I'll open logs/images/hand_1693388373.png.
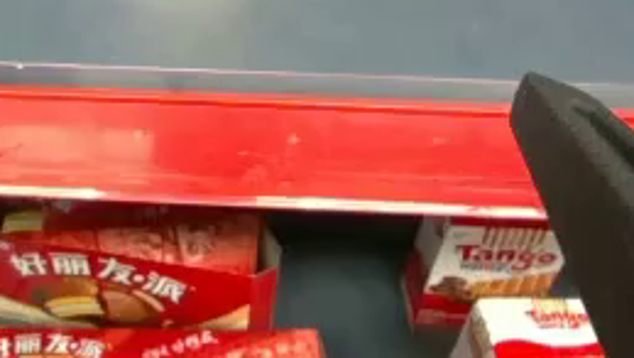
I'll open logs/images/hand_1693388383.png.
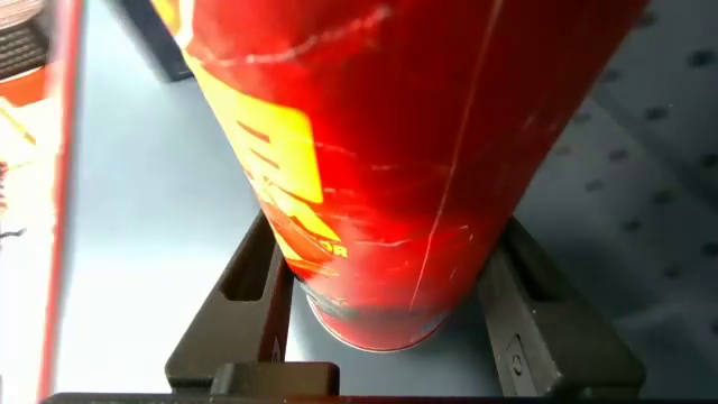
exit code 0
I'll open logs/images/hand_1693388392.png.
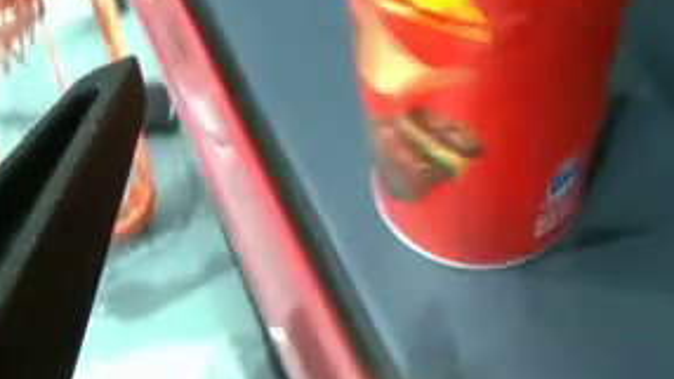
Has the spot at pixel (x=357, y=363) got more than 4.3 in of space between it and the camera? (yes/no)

yes

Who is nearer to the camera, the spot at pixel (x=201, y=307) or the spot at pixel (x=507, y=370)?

the spot at pixel (x=507, y=370)

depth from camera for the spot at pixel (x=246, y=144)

11.1 in

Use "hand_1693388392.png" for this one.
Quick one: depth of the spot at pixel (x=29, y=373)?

3.5 in

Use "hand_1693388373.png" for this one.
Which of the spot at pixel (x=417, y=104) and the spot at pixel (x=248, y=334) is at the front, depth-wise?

the spot at pixel (x=417, y=104)

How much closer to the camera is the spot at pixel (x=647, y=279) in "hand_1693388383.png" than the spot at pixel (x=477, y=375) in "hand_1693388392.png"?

2.3 in

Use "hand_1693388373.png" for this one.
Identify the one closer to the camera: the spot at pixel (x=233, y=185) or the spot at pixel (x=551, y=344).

the spot at pixel (x=233, y=185)

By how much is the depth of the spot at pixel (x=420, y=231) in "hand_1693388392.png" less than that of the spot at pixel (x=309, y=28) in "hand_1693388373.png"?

2.5 in

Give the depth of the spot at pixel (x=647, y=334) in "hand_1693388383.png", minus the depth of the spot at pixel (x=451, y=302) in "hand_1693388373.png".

-21.1 in

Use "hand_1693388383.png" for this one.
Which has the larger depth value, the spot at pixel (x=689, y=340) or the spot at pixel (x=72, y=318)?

the spot at pixel (x=72, y=318)

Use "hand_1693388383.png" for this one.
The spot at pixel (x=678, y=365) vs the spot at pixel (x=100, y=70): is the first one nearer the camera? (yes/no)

yes

